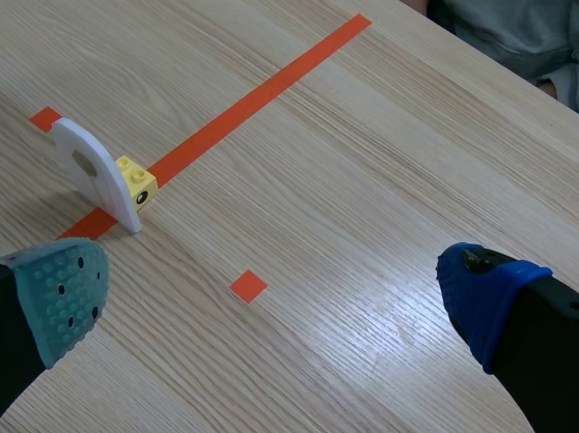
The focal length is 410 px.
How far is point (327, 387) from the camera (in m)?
0.286
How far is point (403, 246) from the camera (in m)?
0.347
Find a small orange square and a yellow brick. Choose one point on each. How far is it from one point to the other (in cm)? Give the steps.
Small orange square: at (247, 287), depth ≈ 30.7 cm
Yellow brick: at (141, 181), depth ≈ 29.8 cm
Offset across the image ≈ 11.0 cm
Depth offset = 30.7 - 29.8 = 0.9 cm
Straight-line distance = √(offset across the image² + depth offset²) = √(11.0² + 0.9²) = 11.0 cm
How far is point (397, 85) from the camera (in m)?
0.431
